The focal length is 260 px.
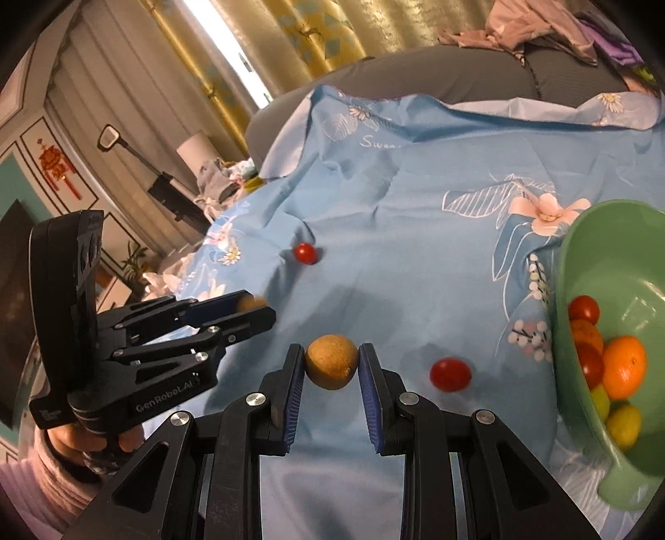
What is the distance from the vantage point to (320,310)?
27.8 cm

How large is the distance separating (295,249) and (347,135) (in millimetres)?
340

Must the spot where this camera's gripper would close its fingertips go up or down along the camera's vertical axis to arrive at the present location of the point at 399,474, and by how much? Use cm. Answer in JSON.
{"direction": "down", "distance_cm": 7.6}

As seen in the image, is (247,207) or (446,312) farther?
(247,207)

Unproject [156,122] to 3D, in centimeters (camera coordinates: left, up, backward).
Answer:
(99.7, 93.1, -98.6)

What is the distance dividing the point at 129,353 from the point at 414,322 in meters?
0.217

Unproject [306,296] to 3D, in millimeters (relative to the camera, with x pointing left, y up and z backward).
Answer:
(29, -13, -301)

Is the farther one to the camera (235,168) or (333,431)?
(235,168)

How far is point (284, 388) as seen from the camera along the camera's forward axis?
85 millimetres

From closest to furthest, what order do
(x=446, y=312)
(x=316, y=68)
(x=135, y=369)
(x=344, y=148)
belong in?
(x=135, y=369), (x=446, y=312), (x=344, y=148), (x=316, y=68)

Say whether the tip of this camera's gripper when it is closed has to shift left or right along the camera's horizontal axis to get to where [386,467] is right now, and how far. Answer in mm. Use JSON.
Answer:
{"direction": "right", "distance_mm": 32}

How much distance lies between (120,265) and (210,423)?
101.66 inches

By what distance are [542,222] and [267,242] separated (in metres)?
0.351

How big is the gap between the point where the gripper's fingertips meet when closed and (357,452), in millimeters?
77

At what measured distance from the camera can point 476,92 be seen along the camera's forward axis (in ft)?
1.110

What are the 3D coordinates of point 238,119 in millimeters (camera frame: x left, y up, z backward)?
(434, 772, -959)

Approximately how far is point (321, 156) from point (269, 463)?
533 mm

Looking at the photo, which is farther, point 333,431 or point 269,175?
point 269,175

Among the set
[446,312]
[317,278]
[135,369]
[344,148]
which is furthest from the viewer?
[344,148]

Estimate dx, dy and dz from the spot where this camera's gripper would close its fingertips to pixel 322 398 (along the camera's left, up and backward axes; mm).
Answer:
(9, -63, -80)

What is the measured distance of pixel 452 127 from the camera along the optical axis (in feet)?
1.303

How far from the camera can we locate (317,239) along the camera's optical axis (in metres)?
0.354

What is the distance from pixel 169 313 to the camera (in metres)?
0.160

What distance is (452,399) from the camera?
158 mm

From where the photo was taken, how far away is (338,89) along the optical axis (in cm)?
43.0

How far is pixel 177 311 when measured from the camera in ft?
0.540

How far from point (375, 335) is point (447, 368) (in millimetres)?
81
